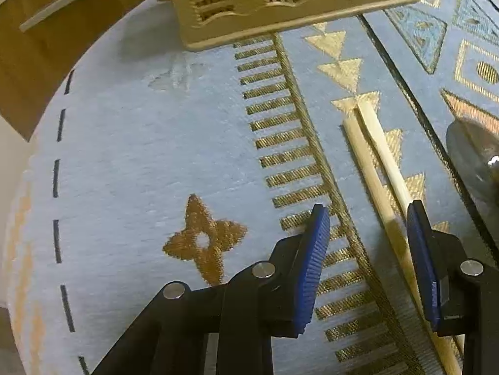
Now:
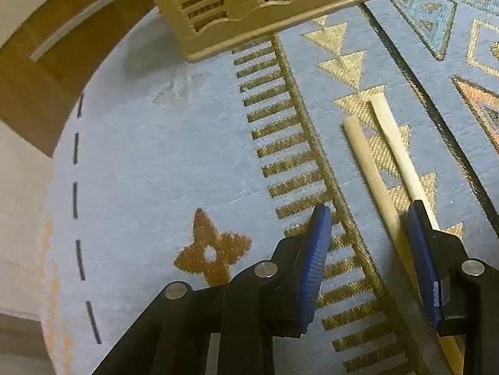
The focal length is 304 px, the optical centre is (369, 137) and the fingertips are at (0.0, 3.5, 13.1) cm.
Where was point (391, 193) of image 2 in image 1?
[385, 190]
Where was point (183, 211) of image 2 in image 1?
[179, 198]
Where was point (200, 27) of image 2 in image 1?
[206, 18]
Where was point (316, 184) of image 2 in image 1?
[314, 177]
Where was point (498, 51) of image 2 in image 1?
[483, 70]
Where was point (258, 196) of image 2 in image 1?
[256, 186]
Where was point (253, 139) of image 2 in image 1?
[253, 131]
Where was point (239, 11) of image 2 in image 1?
[247, 6]
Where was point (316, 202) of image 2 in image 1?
[313, 195]
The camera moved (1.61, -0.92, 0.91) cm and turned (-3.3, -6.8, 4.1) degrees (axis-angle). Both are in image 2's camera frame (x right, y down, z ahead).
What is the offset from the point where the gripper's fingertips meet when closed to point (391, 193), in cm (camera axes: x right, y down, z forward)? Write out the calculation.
In image 1: (385, 190)
Lens distortion: small
Corrected for the turn = (385, 190) rotated by (3.3, 6.8, -4.1) degrees = (424, 170)
Parallax in x = 424 - 391 = 33 px
Pixels from centre = 424 - 369 = 55 px
Depth = (focal length · move right - pixels from centre · move ahead) / parallax = (304 · 1.61 - 55 · 0.91) / 33 = (489.44 - 50.05) / 33 = 439.39 / 33 = 13.3 cm
Right of the camera = (x - centre x) · depth / focal length = (391 - 369) · 13.3 / 304 = 1.0 cm
Down from the camera = (y - centre y) · depth / focal length = (193 - 137) · 13.3 / 304 = 2.5 cm
From the fingertips = (right, down, depth) - fingertips = (1.0, 2.5, 13.3) - (0.0, 3.5, 13.1) = (1.0, -1.0, 0.2) cm
If I closed now, would that point be between the fingertips? maybe
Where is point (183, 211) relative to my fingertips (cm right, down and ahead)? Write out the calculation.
In image 1: (179, 198)
Lens distortion: noticeable, but triangulation still works here
Corrected for the turn = (179, 198) rotated by (3.3, 6.8, -4.1) degrees = (231, 188)
Parallax in x = 231 - 183 = 48 px
Pixels from centre = 231 - 369 = -138 px
Depth = (focal length · move right - pixels from centre · move ahead) / parallax = (304 · 1.61 - (-138) · 0.91) / 48 = (489.44 - (-125.58)) / 48 = 615.02 / 48 = 12.8 cm
Right of the camera ≈ -9.3 cm
Down from the camera ≈ 3.7 cm
From the fingertips = (right, down, depth) - fingertips = (-9.3, 3.7, 12.8) - (0.0, 3.5, 13.1) = (-9.3, 0.2, -0.3) cm
If I closed now, would that point be between the fingertips? no
